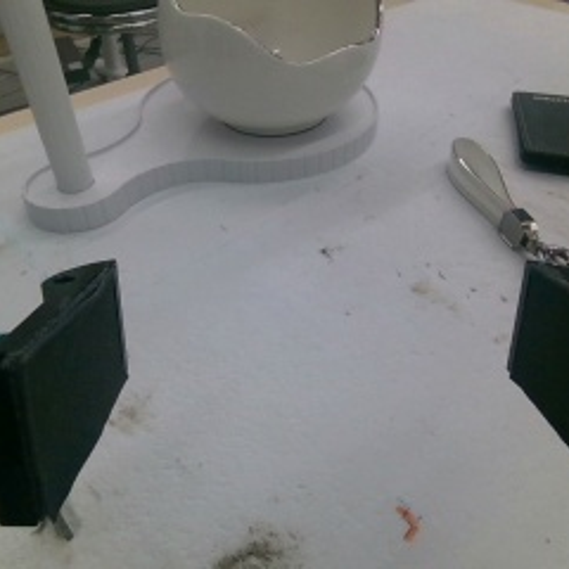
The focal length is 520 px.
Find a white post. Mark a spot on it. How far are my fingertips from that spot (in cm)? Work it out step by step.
Where the fingertips would meet: at (319, 313), depth ≈ 11.2 cm
White post: at (36, 48), depth ≈ 23.7 cm
Ahead = object depth - fingertip depth = 23.7 - 11.2 = 12.5 cm
Right of the fingertips ≈ -11.9 cm
Down from the fingertips ≈ -11.5 cm
Total distance = √(ahead² + right² + down²) = √(12.5² + (-11.9)² + (-11.5)²) = 20.7 cm
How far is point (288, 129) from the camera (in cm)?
31.4
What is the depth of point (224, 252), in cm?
26.6
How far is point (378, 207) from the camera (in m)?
0.29
